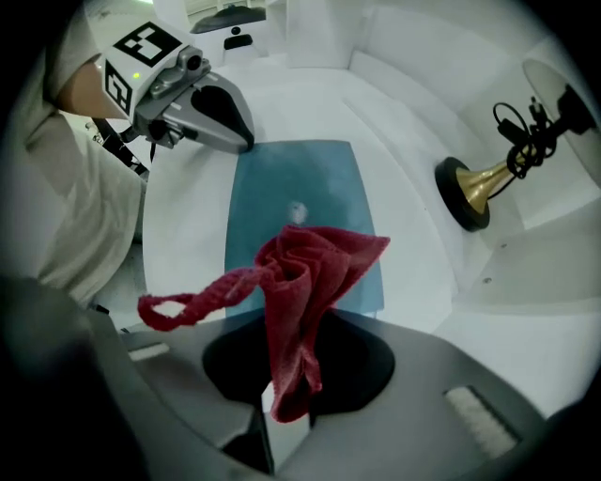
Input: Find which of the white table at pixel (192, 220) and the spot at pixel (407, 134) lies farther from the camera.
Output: the spot at pixel (407, 134)
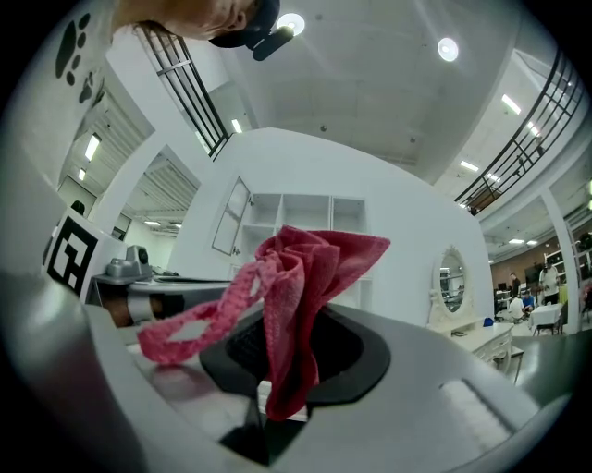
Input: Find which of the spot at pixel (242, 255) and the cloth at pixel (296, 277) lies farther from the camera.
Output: the spot at pixel (242, 255)
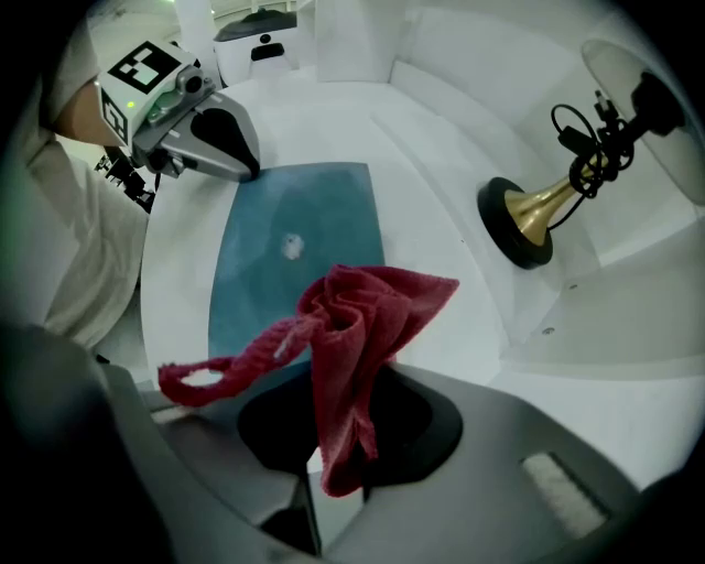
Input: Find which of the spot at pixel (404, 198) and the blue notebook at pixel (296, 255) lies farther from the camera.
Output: the spot at pixel (404, 198)
